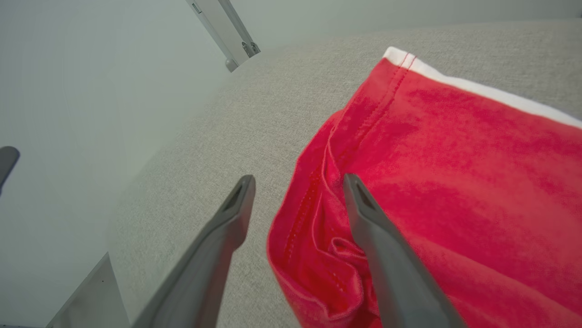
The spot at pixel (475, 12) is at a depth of 0.409 metres.
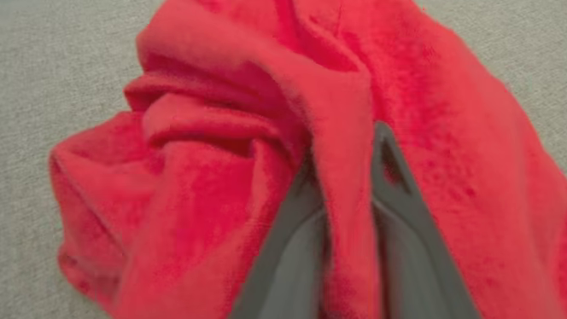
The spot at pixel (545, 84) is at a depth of 0.220 metres.
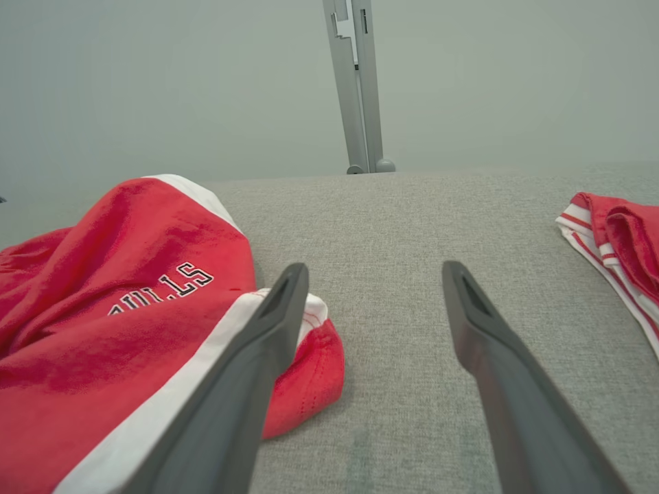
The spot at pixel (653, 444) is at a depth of 0.125 metres.
